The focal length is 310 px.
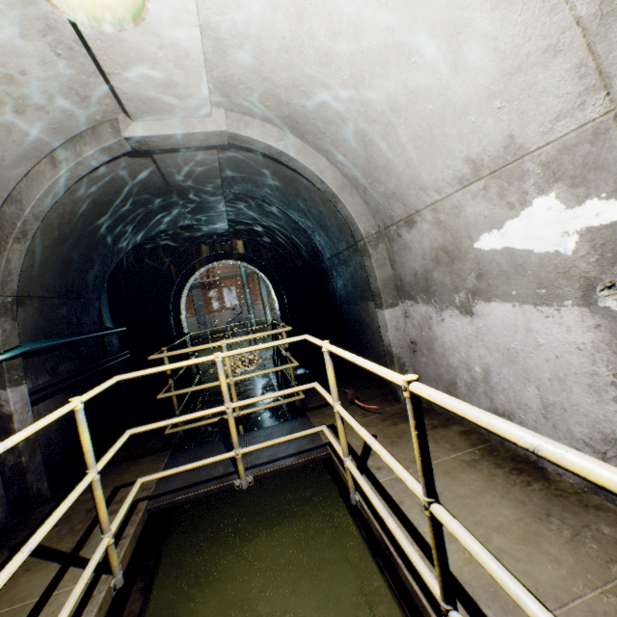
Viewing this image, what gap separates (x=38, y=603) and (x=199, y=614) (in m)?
1.36

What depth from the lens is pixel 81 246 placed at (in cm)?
465

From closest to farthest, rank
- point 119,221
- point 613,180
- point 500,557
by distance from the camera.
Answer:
1. point 613,180
2. point 500,557
3. point 119,221

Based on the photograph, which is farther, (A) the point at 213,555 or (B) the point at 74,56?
(A) the point at 213,555

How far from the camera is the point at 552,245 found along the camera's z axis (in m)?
1.94

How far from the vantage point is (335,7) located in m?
2.06

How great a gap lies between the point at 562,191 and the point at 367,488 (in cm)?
221

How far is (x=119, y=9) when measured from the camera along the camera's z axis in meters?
1.62

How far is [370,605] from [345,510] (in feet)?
3.51

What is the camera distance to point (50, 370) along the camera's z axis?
4.09m

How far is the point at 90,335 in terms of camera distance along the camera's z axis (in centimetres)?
493

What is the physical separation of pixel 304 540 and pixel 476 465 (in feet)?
6.78

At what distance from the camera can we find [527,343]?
2283 mm

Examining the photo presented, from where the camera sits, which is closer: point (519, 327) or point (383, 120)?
point (519, 327)

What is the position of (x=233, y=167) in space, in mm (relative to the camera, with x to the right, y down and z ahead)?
(-1182, -2234, 4879)

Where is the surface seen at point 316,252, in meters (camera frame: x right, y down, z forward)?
(0.17, -1.20, 6.58)

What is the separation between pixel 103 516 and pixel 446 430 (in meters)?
3.03

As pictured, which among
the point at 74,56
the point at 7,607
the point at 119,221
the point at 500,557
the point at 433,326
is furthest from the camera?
the point at 119,221

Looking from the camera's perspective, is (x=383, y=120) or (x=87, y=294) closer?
(x=383, y=120)

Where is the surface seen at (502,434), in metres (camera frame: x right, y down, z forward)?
(0.49, 0.32, 0.78)

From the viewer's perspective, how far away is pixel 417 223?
3.13 m

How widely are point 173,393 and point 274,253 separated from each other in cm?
681

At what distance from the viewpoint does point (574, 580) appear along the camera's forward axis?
1543 mm
